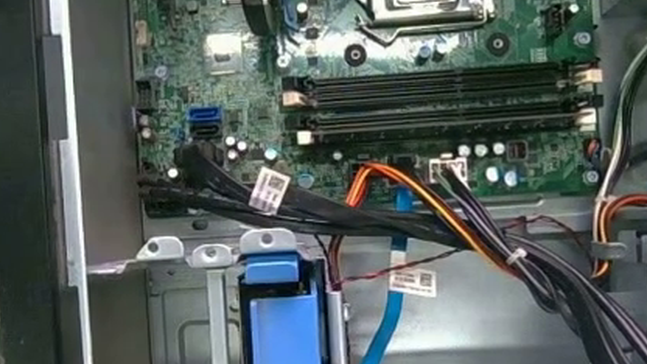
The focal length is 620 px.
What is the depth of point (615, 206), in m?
0.302
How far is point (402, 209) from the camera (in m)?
0.293
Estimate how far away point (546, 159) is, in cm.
32.5
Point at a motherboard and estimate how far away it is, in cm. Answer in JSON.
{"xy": [342, 13], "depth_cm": 33.1}
